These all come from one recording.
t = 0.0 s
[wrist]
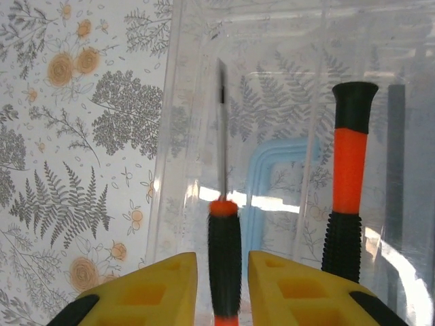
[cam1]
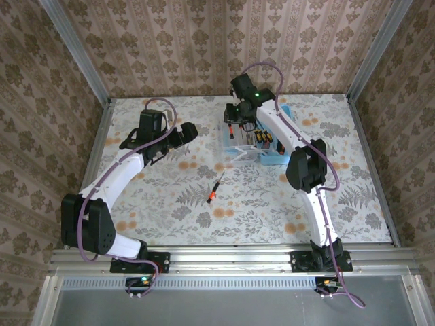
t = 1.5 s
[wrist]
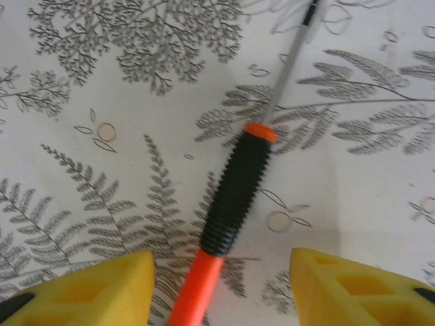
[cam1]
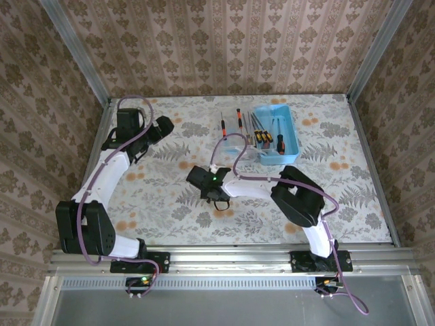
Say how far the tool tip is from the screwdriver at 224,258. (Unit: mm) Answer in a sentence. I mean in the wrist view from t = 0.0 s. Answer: From the fingertips, the distance to the screwdriver at 224,258 comes to 5 millimetres.
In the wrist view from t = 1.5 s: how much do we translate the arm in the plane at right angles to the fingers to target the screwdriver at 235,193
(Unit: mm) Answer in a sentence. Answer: Lining the jaws up with the screwdriver at 235,193 requires a translation of 4 millimetres to the right and 25 millimetres up.
